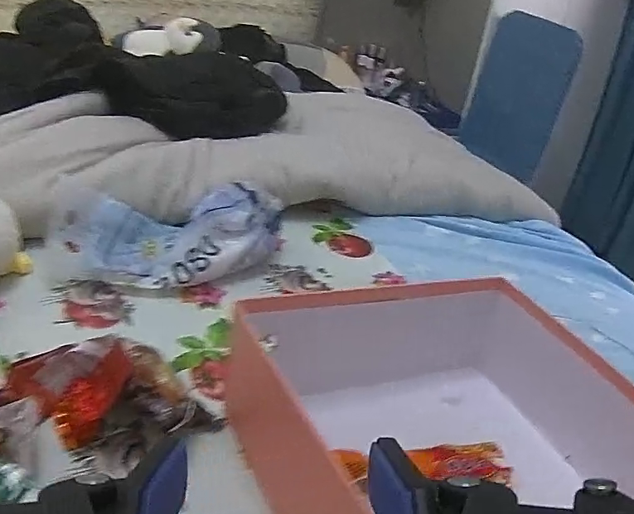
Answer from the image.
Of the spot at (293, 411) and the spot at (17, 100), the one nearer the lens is the spot at (293, 411).
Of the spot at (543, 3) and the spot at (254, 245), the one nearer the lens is the spot at (254, 245).
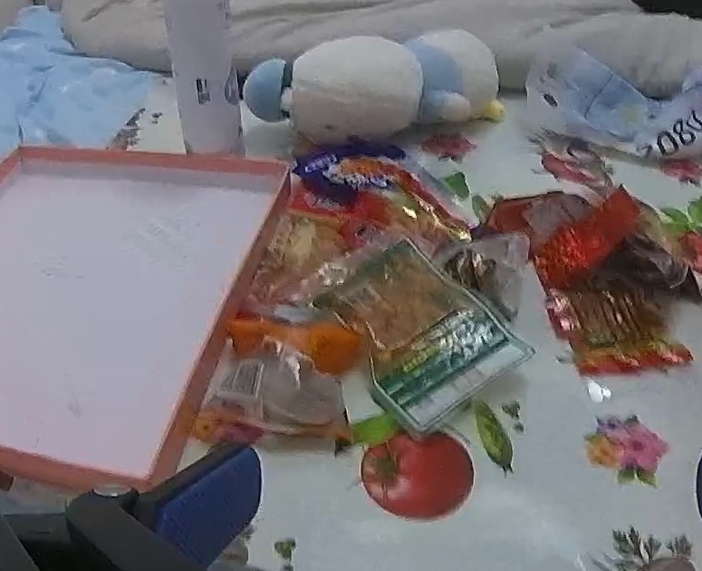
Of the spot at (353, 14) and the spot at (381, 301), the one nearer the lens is the spot at (381, 301).
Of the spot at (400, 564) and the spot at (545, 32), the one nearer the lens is the spot at (400, 564).
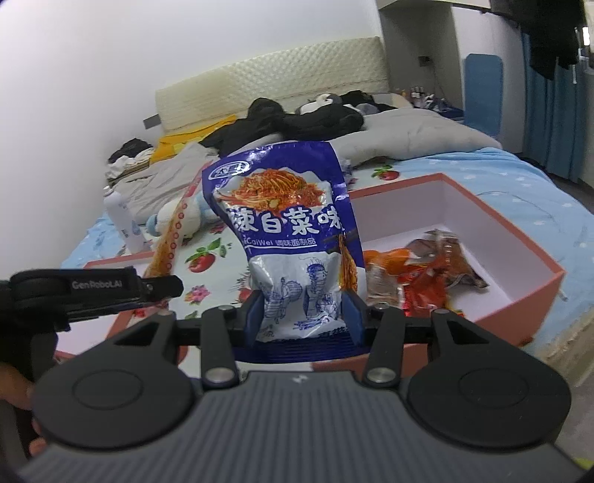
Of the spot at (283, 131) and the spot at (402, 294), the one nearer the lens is the spot at (402, 294).
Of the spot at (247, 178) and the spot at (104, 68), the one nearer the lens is the spot at (247, 178).
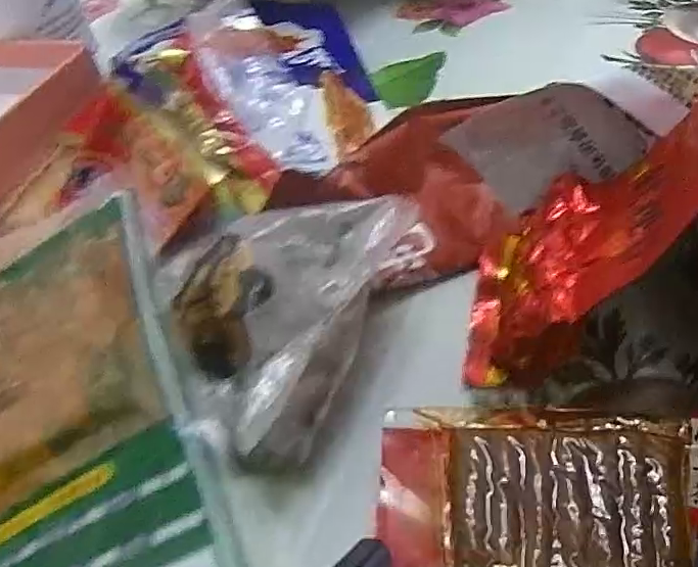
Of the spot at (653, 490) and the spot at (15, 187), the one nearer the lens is the spot at (653, 490).
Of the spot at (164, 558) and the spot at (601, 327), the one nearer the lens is the spot at (164, 558).
